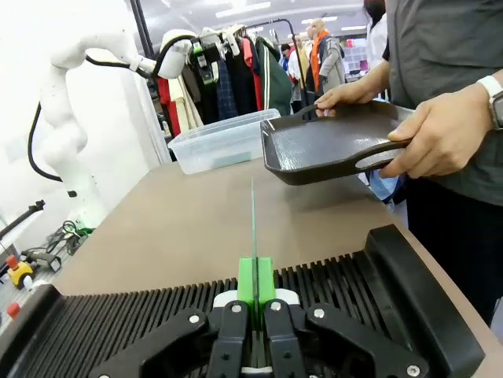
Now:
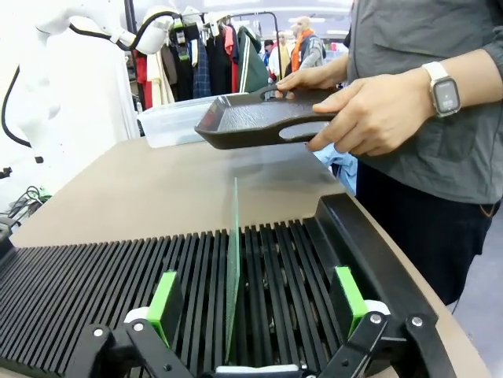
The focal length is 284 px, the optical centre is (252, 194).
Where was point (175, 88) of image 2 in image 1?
[200, 106]
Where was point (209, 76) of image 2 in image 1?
[232, 90]
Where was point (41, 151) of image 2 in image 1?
[73, 185]
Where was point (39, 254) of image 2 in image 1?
[90, 304]
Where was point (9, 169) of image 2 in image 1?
[42, 202]
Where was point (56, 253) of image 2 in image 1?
[108, 302]
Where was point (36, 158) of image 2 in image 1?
[69, 192]
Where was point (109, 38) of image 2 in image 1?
[128, 66]
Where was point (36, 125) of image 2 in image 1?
[65, 160]
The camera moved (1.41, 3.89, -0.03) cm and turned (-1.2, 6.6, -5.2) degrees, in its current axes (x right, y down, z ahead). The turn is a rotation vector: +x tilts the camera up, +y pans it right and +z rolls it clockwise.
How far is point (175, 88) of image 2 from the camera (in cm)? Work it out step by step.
Match in image 1: (200, 106)
Lens distortion: too large to triangulate
Depth by eye ≈ 190.0 cm
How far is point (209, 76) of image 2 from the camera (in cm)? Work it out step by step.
Match in image 1: (232, 90)
Lens distortion: too large to triangulate
Depth by eye ≈ 180.7 cm
